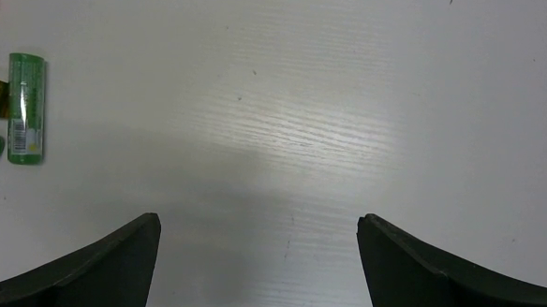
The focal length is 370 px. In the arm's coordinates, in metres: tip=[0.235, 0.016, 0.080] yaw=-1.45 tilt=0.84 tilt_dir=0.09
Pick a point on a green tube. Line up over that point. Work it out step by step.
Green tube: pixel (27, 67)
Going straight down, the gripper lands at: (253, 195)
Offset right in the picture ~ -0.137 m
Offset up in the picture ~ 0.081 m
Picture right, in the arm's axes = (cos(yaw), sin(yaw)) = (cos(-1.45), sin(-1.45)) = (0.121, -0.993)
Picture up, in the arm's axes = (-sin(yaw), cos(yaw)) = (0.993, 0.121)
Move = offset right * picture right + offset up * picture up = -0.137 * (0.121, -0.993) + 0.081 * (0.993, 0.121) = (0.064, 0.146) m
Goal = tip + move = (0.235, 0.016) + (0.064, 0.146) = (0.299, 0.162) m
Distance to move = sqrt(0.064**2 + 0.146**2) = 0.159 m
Lined up before the move (within 0.02 m)? 0.159 >= 0.02, so no
